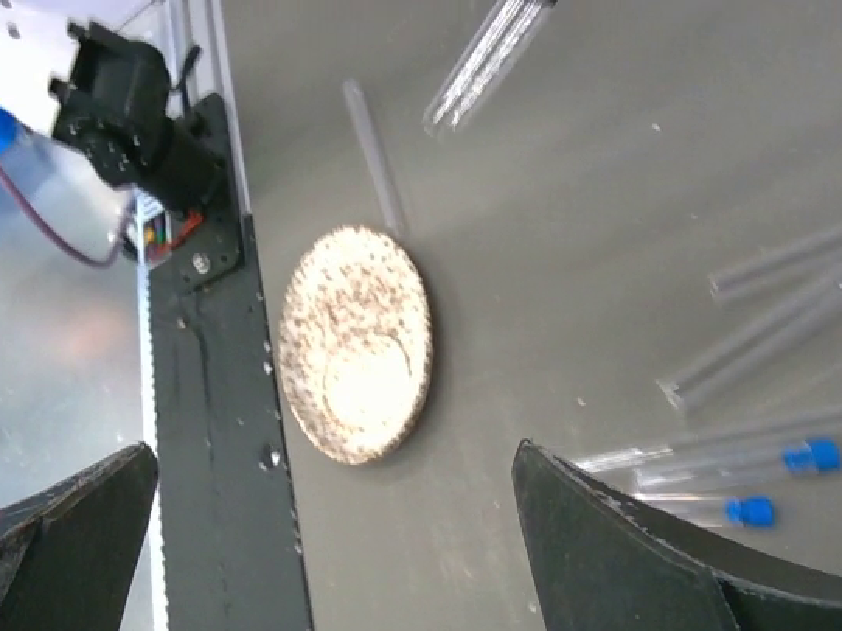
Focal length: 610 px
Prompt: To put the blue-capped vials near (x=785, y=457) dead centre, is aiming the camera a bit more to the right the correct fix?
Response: Yes.

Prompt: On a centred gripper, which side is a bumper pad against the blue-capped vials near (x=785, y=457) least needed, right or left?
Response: Left.

